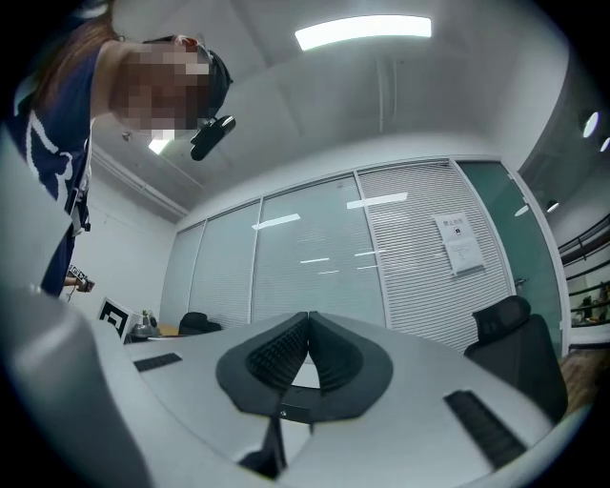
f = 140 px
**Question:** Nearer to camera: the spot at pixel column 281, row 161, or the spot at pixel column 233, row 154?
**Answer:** The spot at pixel column 281, row 161 is nearer.

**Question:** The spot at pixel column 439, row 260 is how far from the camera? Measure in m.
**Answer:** About 0.80 meters.

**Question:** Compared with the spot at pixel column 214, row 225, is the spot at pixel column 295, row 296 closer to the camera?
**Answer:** yes

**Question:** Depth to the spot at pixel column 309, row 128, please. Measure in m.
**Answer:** About 1.88 meters.

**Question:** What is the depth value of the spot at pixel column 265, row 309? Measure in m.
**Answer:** About 1.12 meters from the camera.

